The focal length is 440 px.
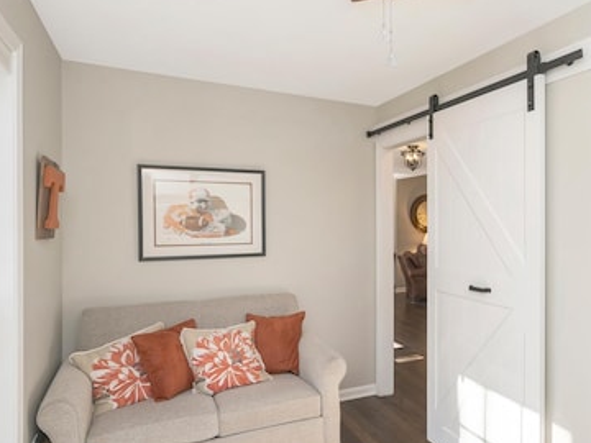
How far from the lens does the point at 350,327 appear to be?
12.3 feet

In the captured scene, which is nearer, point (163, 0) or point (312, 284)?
point (163, 0)

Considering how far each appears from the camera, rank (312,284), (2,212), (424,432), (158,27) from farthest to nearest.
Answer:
(312,284), (424,432), (158,27), (2,212)

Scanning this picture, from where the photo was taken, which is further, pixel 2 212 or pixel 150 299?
pixel 150 299

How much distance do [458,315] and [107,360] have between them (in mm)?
2075

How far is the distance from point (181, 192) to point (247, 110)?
0.79 m

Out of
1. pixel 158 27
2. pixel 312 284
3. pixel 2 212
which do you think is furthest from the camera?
pixel 312 284

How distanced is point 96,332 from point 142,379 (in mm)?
494

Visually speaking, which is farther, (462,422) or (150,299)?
(150,299)

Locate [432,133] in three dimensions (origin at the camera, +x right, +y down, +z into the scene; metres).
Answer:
(0.94, -0.59, 2.91)

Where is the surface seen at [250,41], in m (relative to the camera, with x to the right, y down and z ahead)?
(-0.23, -1.02, 2.66)

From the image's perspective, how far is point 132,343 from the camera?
110 inches

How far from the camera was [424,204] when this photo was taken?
361 inches

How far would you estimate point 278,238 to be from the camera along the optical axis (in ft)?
11.8

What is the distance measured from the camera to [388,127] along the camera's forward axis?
351 centimetres

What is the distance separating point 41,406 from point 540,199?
2.52 m

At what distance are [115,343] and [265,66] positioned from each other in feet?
6.40

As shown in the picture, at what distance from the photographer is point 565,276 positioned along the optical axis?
1934 millimetres

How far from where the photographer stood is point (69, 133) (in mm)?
3158

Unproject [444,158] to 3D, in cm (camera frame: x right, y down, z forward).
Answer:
(98, -41, 278)

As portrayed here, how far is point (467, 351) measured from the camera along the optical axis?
2578 mm

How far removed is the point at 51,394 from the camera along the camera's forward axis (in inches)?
90.5

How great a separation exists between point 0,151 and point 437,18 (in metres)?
2.02
